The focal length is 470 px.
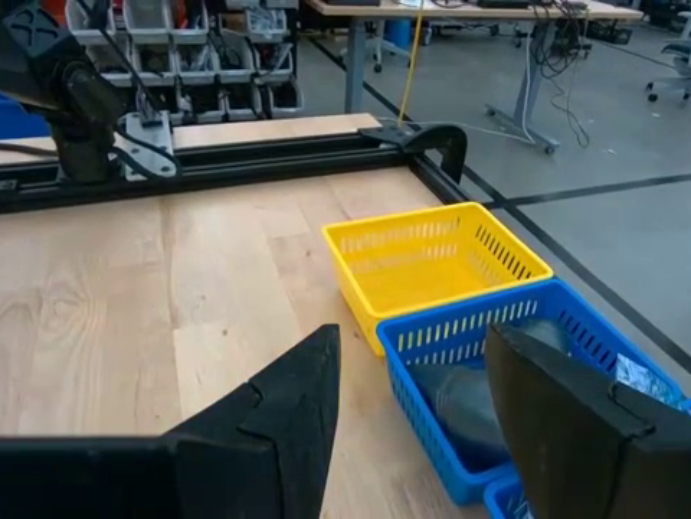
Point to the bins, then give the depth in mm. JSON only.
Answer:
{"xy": [409, 346], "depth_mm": 311}

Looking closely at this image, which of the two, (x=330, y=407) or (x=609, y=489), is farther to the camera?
(x=330, y=407)

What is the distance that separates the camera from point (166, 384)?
0.322m

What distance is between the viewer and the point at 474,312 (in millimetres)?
319

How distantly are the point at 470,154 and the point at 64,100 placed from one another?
251.8 cm

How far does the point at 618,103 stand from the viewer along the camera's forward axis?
141.54 inches

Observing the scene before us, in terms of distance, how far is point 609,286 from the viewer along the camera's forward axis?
1781 millimetres

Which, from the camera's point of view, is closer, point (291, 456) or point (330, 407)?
point (291, 456)

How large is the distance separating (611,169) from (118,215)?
283.4cm

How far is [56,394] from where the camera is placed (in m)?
0.312

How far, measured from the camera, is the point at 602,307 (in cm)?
167.7

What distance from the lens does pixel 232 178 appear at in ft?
1.752

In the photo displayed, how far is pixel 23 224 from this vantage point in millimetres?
461

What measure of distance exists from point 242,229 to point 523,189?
2202 millimetres

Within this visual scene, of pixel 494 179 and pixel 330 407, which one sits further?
pixel 494 179

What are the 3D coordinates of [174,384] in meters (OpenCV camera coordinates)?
(-0.116, 0.085, 0.322)

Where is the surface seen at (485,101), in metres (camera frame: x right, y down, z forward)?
(1.059, -1.184, 3.444)

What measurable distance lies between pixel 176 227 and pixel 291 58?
177.9 cm
